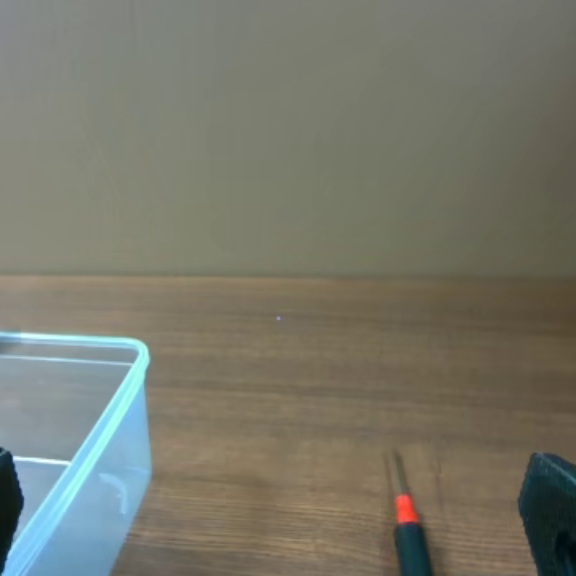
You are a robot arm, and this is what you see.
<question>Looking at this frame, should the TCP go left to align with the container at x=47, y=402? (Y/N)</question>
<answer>Y</answer>
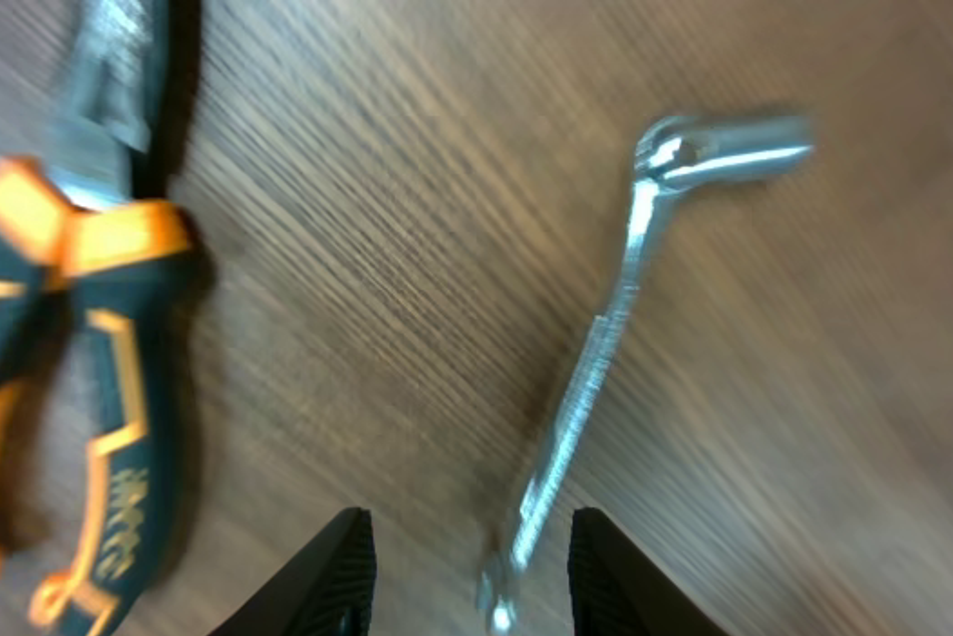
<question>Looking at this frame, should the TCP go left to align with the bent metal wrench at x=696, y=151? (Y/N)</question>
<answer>N</answer>
